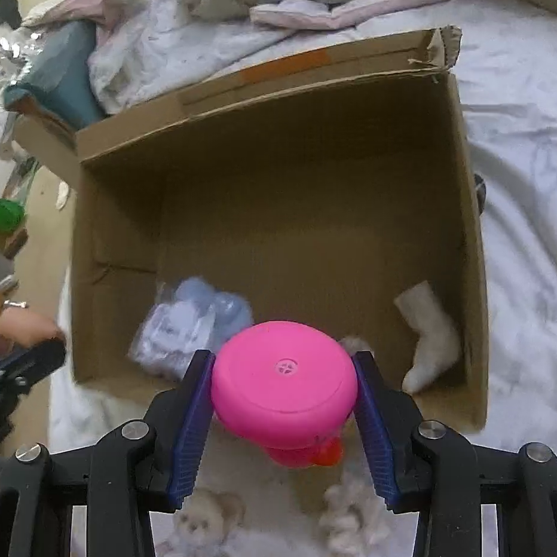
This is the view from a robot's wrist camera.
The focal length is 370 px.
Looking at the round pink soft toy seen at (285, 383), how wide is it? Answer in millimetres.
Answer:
My estimate is 43 millimetres.
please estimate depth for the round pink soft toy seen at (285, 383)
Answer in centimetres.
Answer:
That's 10 centimetres.
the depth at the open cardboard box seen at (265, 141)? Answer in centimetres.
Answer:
Close to 26 centimetres.
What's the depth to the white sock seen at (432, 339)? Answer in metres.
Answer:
The depth is 0.22 metres.
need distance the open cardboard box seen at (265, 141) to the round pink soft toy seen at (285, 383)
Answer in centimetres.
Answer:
20 centimetres
